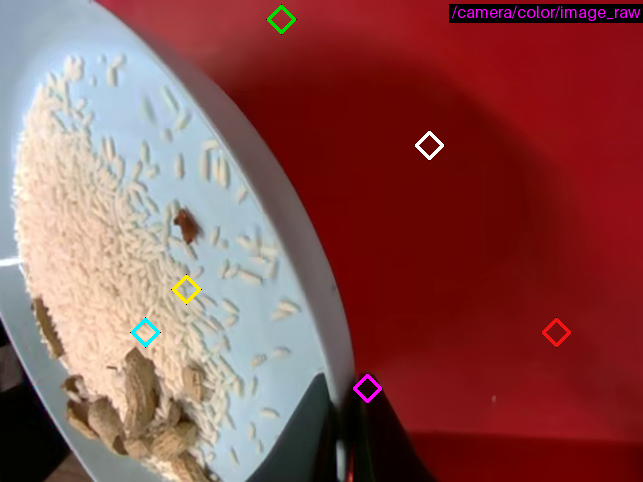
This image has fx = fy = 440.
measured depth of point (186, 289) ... 5 in
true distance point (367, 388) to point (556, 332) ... 4 in
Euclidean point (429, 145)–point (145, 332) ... 5 in
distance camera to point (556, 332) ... 6 in
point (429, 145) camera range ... 6 in
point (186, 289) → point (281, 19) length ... 4 in
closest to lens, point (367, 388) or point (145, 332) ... point (367, 388)
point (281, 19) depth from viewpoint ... 6 in
